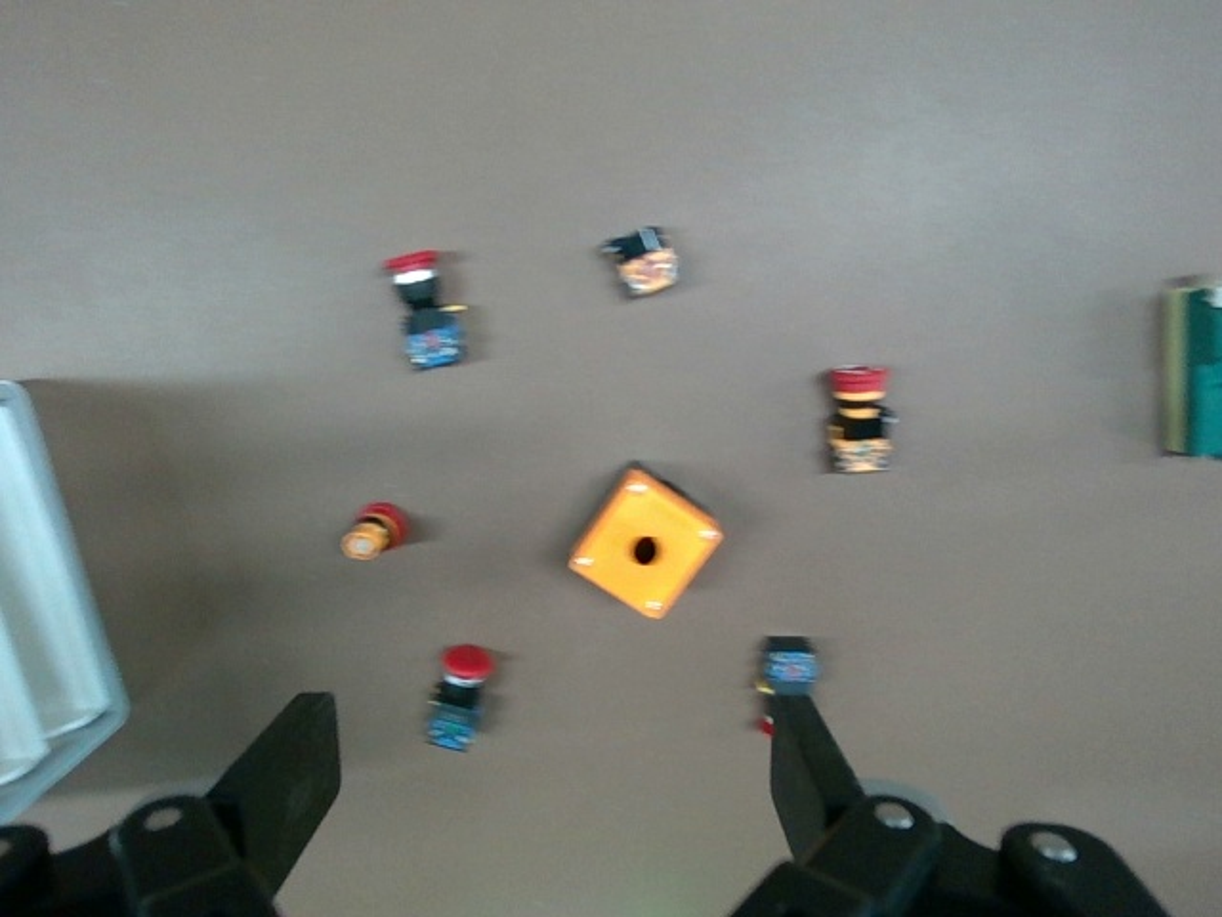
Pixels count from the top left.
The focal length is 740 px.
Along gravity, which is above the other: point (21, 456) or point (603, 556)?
point (603, 556)
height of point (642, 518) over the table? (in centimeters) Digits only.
6.3
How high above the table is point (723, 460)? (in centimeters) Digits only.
0.0
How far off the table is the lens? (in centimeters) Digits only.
54.5
